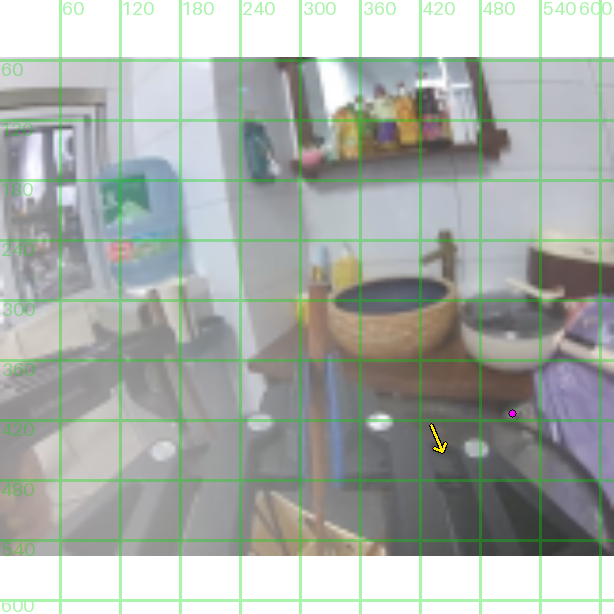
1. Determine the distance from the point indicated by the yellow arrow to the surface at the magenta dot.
71.9 cm
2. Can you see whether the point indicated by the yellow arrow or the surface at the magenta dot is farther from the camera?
the surface at the magenta dot
